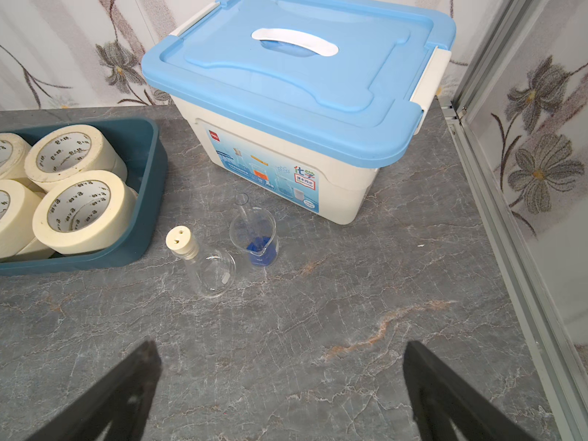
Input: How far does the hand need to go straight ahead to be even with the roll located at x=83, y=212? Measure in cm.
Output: Still 27.5 cm.
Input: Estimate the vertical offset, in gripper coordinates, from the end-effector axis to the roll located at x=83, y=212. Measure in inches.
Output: The gripper's vertical error to the roll located at x=83, y=212, expressed in its own frame, is 3.1 in down.
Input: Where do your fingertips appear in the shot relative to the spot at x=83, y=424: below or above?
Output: In the shot, the fingertips are above the spot at x=83, y=424.
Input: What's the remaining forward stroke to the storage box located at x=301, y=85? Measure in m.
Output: 0.224 m along the approach axis.
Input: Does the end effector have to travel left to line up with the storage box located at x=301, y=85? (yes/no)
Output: No.
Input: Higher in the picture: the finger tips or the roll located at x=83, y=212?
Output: The roll located at x=83, y=212 is higher in the picture.
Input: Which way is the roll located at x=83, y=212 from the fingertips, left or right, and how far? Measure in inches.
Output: Probably 11.9 in left.
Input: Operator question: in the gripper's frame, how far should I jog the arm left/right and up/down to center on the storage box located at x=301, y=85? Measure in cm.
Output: Move the gripper 2.1 cm right and 8.5 cm up.
